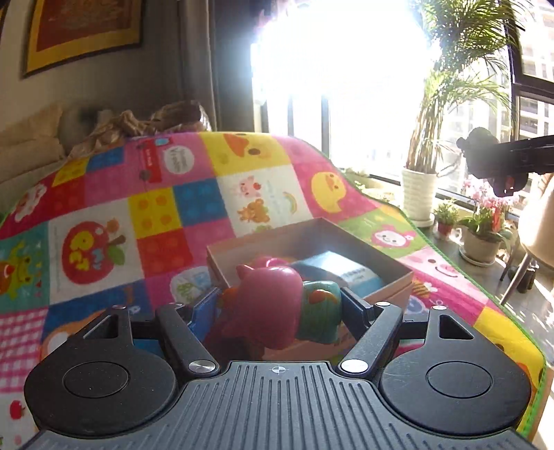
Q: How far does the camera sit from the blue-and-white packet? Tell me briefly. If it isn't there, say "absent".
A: The depth is 29.9 centimetres.
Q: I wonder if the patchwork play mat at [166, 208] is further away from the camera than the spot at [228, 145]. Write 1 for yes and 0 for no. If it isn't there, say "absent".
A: 0
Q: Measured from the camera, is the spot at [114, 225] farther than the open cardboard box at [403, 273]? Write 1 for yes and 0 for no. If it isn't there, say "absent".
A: 1
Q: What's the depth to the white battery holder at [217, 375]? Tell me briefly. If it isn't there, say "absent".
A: absent
